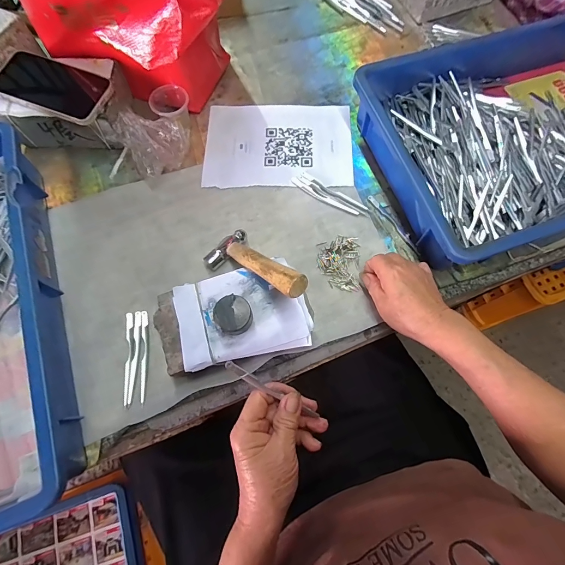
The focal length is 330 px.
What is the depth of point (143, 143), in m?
0.43
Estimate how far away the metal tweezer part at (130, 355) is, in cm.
37.7
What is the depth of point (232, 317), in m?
0.33
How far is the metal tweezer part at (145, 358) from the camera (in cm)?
38.0
